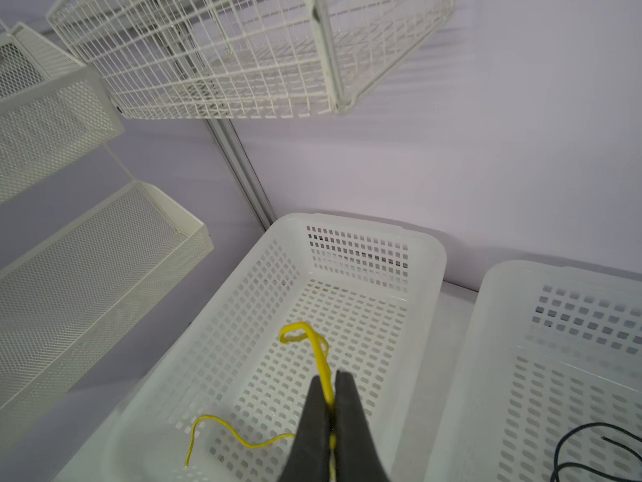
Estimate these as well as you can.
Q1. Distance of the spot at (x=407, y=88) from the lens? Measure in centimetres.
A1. 26.4 cm

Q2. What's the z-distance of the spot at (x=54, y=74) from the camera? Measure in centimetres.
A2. 27.3 cm

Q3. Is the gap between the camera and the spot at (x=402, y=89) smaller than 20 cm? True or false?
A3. false

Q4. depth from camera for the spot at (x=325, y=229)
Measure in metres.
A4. 0.411 m

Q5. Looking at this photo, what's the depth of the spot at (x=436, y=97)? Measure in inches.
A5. 10.0 in

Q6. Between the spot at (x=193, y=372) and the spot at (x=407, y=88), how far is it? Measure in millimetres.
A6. 386 mm

